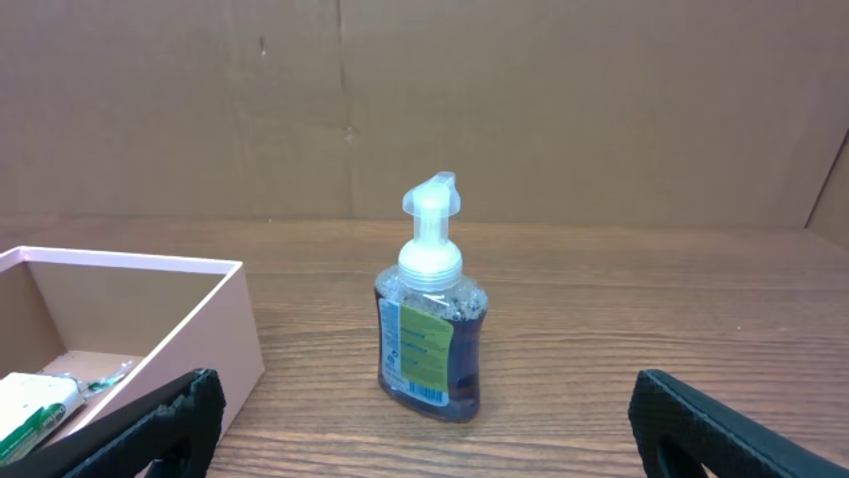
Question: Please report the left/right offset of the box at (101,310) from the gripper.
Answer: 261 mm to the left

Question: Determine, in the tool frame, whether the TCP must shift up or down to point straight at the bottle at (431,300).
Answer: down

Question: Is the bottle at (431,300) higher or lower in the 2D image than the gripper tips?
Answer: higher

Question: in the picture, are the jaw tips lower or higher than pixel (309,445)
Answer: higher

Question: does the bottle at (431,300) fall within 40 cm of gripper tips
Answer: yes

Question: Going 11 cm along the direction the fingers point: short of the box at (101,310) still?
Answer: yes

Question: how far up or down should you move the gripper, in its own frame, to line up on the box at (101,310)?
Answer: 126 mm down

